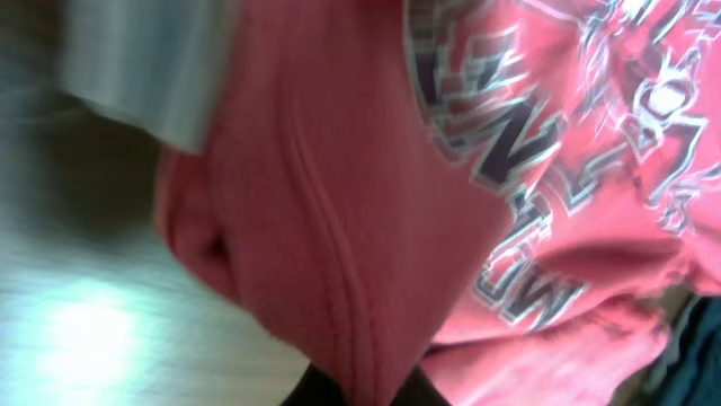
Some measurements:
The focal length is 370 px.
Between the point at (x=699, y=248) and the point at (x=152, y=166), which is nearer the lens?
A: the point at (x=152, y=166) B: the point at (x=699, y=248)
A
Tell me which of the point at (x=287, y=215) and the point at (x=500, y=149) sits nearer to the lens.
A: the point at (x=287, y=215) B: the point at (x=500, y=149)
A
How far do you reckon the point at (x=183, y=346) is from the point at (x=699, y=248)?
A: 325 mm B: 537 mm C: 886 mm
A
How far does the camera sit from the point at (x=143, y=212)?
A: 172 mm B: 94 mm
B
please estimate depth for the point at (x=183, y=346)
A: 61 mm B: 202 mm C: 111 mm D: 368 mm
C
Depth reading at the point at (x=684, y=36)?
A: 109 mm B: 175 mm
B
